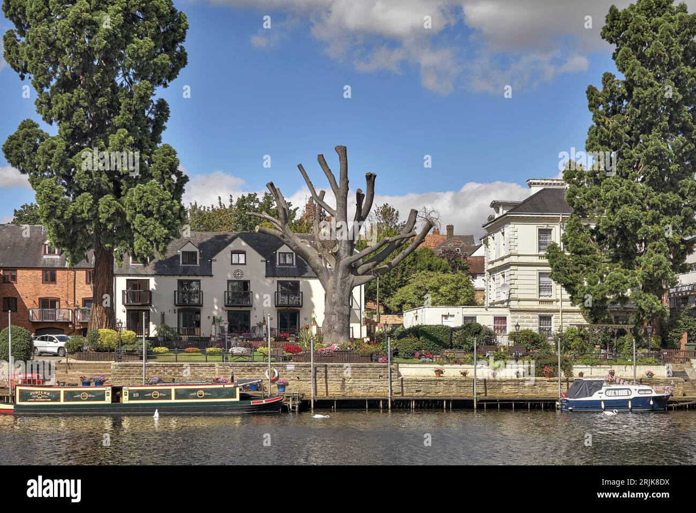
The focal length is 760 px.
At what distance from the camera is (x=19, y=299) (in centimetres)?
6612

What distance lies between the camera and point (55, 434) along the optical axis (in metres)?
35.8

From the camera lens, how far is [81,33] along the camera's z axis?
53.1m

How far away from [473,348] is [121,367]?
22568mm

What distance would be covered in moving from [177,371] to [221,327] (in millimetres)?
18215

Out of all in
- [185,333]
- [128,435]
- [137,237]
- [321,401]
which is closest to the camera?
[128,435]

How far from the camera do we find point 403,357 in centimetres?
5031

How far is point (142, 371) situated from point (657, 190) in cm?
3613

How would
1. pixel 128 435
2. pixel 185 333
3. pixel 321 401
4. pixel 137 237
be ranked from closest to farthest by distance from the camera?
pixel 128 435 < pixel 321 401 < pixel 137 237 < pixel 185 333

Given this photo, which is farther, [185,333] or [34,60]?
[185,333]

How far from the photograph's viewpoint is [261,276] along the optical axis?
68062mm

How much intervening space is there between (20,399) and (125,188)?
1725cm

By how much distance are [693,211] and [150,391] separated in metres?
37.0

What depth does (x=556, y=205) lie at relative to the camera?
62656 millimetres

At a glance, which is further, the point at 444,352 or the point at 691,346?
the point at 691,346

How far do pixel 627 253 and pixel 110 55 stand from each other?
38.9 m

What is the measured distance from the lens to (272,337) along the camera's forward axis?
58.9 metres

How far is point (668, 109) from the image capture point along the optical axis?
51594 millimetres

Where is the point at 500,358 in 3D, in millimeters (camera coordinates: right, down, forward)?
(9591, 6422, 47688)

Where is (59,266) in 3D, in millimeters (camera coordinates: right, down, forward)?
(-25363, 918, 66625)

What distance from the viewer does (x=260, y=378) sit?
46.6 m

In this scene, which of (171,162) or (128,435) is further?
(171,162)

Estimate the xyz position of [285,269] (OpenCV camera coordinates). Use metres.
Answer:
(-5.68, 1.15, 68.94)
